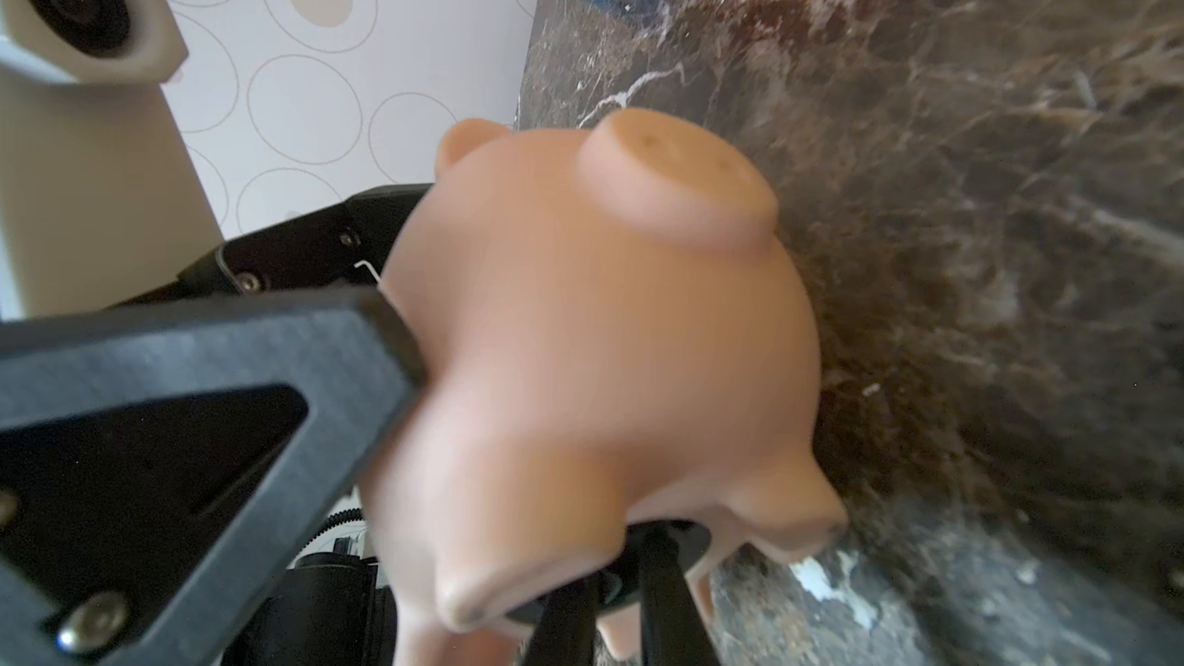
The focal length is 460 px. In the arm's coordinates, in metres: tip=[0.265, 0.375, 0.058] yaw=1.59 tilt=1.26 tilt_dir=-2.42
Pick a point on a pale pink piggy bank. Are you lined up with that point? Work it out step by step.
Pale pink piggy bank: at (591, 282)
Going straight down, the gripper lands at: (621, 555)
Error right in the image: about 0.037 m, ignoring height (the point only appears left of the landing spot because of the viewpoint)
Error up in the image: about 0.040 m
Image right, in the arm's axes = (cos(yaw), sin(yaw)) = (cos(1.59), sin(1.59)) = (-0.019, 1.000)
Image up, in the arm's axes = (-sin(yaw), cos(yaw)) = (-1.000, -0.019)
Move = error right * image right + error up * image up = 0.037 * (-0.019, 1.000) + 0.040 * (-1.000, -0.019) = (-0.041, 0.036) m
New position = tip + move = (0.265, 0.375) + (-0.041, 0.036) = (0.224, 0.411) m
Distance to move = sqrt((-0.041)^2 + 0.036^2) = 0.055 m
Lined up (within 0.02 m)? 0.055 >= 0.02, so no
